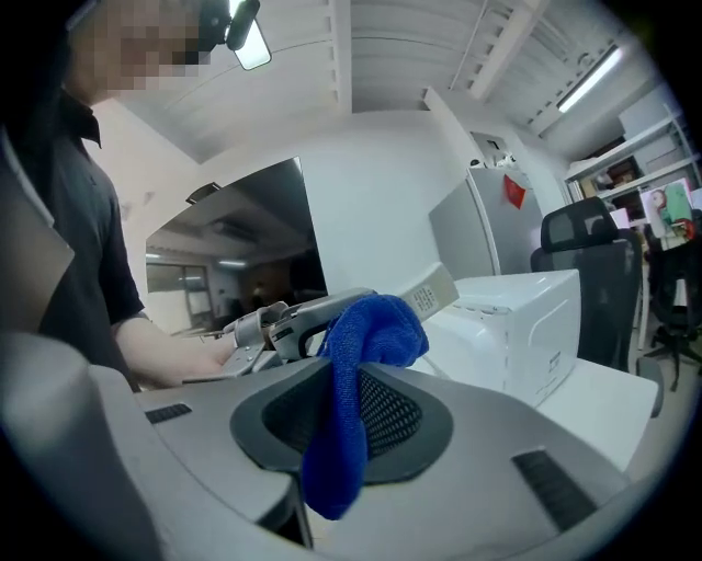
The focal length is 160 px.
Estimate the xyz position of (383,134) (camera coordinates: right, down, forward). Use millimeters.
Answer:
(317, -1324, 1216)

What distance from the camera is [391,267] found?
1.19m

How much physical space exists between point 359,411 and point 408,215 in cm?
131.4

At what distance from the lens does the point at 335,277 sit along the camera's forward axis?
1.20 m

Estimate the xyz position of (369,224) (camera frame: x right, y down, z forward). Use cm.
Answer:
(15.2, -40.8, 119.9)

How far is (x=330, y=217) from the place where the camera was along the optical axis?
1215 mm

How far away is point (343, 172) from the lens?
1.22 m

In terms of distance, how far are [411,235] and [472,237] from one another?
1.581ft

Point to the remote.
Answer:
(430, 294)

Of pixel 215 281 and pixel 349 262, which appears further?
pixel 349 262

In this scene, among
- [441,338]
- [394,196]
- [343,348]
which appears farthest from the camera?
[394,196]

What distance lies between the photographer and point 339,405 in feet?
0.30

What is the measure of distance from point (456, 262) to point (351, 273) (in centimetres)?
71.8

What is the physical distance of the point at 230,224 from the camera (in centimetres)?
64.5

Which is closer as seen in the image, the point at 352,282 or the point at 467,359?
the point at 467,359

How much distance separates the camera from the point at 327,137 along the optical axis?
4.052ft

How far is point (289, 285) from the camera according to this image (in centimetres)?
62.8

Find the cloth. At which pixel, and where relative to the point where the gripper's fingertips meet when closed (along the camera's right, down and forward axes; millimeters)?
[350,385], offset (8, 17, -10)

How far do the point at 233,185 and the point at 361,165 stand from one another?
1.00 m
